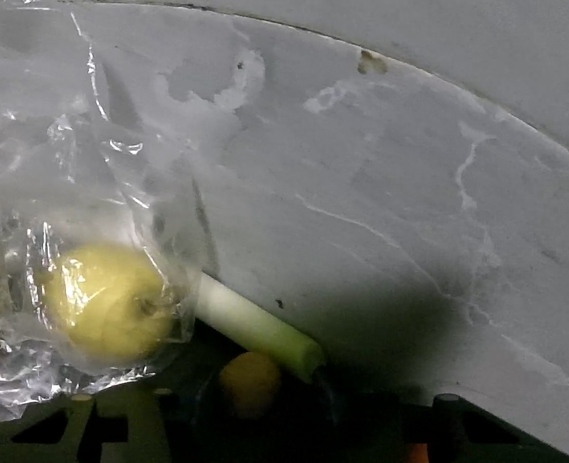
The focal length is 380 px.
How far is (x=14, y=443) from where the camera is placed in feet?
0.18

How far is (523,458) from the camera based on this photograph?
53mm

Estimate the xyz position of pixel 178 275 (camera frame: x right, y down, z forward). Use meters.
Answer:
(-0.042, 0.017, 0.146)

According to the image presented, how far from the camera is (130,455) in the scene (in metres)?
0.06

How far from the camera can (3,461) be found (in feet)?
0.16

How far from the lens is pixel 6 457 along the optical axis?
50 mm

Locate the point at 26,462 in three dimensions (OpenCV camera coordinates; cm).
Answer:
(-5.0, 4.3, 5.0)

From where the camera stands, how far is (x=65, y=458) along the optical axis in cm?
5.5

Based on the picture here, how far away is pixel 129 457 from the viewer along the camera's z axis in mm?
61

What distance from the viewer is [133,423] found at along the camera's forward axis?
0.240 ft

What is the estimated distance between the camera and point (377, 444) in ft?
0.23
